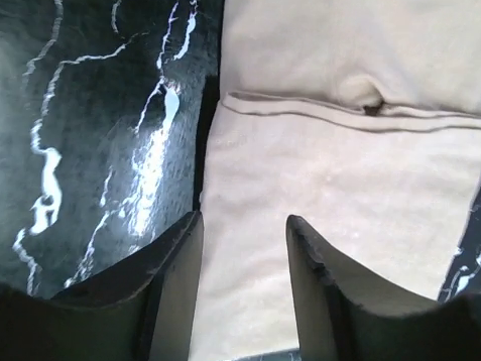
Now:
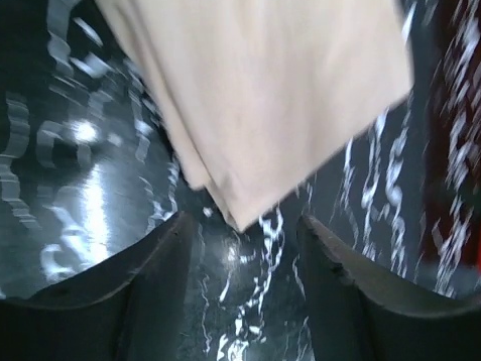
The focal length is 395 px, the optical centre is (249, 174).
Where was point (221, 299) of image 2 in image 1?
out of view
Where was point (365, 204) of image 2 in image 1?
hidden
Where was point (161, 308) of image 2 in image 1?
on the gripper
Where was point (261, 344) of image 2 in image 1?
out of view
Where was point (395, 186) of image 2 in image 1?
hidden
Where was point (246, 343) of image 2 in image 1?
out of view
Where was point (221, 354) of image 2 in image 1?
out of view
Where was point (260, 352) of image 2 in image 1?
out of view
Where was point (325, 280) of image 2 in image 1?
on the gripper
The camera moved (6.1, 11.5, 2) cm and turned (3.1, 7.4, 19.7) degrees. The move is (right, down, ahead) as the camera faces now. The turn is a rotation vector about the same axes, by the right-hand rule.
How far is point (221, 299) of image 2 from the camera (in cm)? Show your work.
Match in image 1: out of view, so can't triangulate
Estimated depth ≈ 32.4 cm
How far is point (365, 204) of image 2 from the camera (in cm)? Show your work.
Match in image 1: hidden, so can't triangulate
Estimated depth ≈ 40.8 cm
